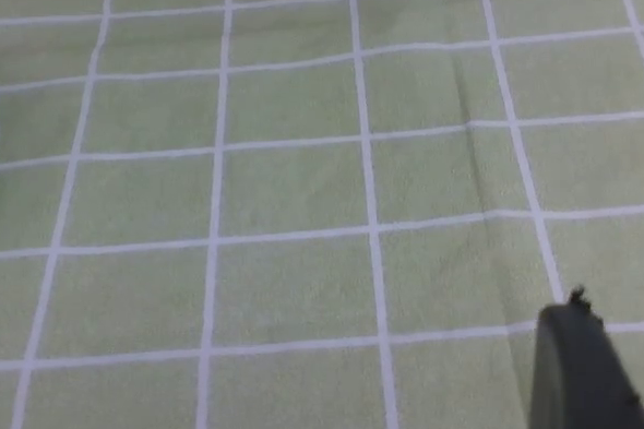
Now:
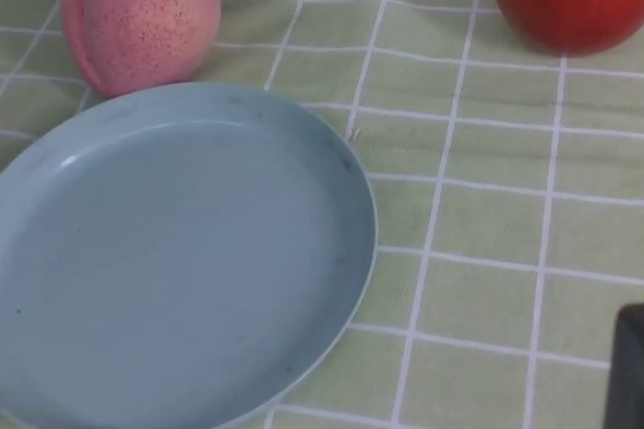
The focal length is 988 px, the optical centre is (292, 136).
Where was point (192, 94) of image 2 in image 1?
out of view
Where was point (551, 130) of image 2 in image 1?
[223, 9]
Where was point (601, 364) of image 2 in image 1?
[297, 235]
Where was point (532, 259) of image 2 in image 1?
[206, 140]
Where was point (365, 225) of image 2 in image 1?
out of view
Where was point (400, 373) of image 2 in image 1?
[38, 299]
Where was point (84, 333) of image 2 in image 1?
out of view
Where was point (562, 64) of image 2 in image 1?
out of view
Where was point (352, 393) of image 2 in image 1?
out of view
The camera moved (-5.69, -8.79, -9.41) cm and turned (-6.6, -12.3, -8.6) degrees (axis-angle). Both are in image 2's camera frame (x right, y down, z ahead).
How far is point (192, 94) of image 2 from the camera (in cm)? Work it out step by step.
Same point in image 1: out of view, so can't triangulate
Estimated depth ≈ 49.2 cm
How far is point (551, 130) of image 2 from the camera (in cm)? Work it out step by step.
Same point in image 1: (223, 9)
Lens distortion: small
With the camera's turn undone = (223, 9) rotated by (6.6, 12.3, 8.6) degrees = (466, -104)
Disparity in y = -104 − 130 = -234 px
Pixels from centre = -104 − 136 = -240 px
Depth = (focal length × move down − pixels from centre × move ahead) / disparity = (988 × (-8.79) − (-240) × (-9.41)) / (-234) = (-8684.52 − 2258.4) / (-234) = -10942.92 / (-234) = 46.8 cm
